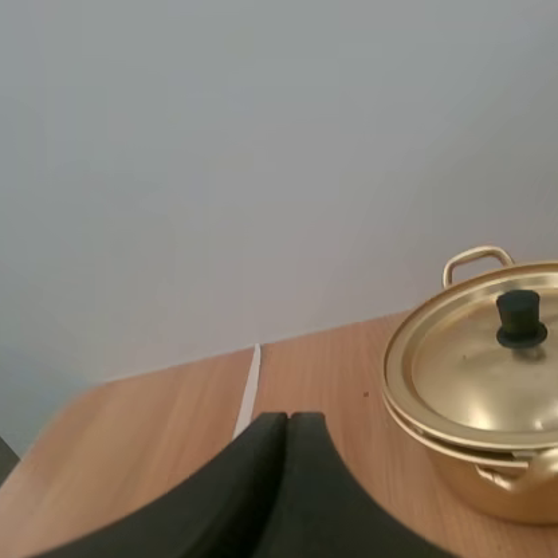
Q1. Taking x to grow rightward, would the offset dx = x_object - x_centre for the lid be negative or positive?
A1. positive

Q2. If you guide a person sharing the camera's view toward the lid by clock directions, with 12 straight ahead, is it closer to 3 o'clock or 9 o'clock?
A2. 3 o'clock

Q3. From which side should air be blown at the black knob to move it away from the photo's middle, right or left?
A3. left

